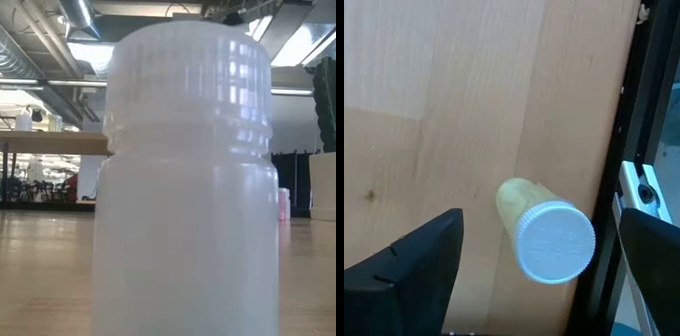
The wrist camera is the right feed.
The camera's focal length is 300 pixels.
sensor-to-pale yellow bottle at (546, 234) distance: 4 inches
